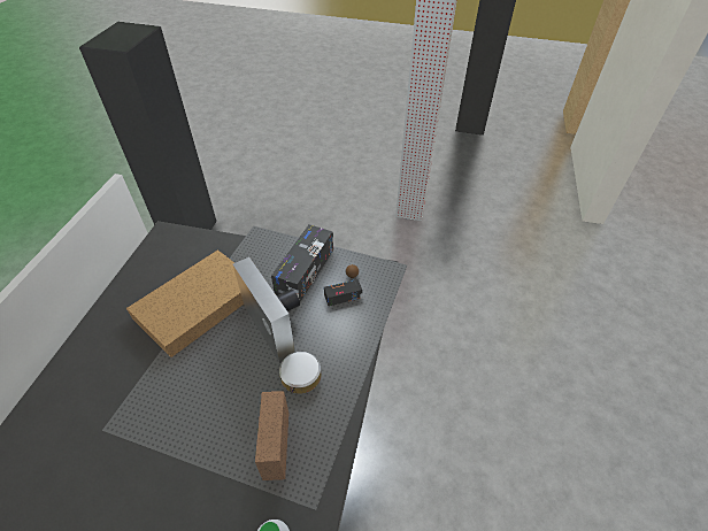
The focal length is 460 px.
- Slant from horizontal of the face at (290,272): 0 degrees
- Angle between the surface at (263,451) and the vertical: 90 degrees
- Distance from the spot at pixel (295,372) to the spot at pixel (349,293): 242 mm
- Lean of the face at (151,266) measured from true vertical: 90 degrees
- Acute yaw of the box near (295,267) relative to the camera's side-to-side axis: 67 degrees
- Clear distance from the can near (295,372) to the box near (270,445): 42 mm
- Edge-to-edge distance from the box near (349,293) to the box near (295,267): 44 mm
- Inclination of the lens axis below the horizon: 47 degrees
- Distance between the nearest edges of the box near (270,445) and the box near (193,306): 255 mm
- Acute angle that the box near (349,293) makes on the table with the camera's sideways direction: 17 degrees
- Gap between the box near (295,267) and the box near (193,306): 36 mm
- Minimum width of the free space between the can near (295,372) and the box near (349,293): 152 mm
